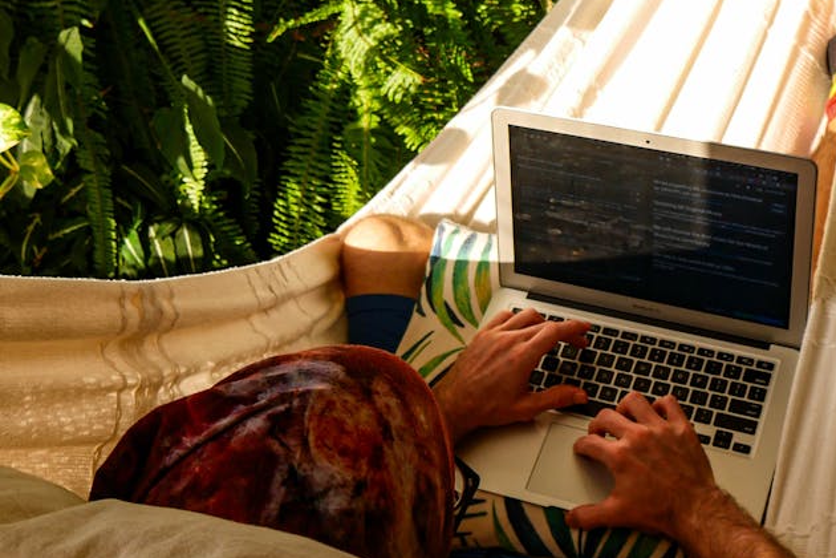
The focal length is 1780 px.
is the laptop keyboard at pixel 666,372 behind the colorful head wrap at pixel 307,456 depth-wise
Yes
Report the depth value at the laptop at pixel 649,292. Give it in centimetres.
Approx. 181.6 cm
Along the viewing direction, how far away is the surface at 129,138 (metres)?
Approx. 2.429 m
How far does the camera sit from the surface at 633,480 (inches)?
Approx. 62.1 in
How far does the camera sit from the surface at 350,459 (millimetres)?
Approx. 1338 mm
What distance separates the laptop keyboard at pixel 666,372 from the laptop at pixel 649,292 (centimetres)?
Approx. 9.1 cm
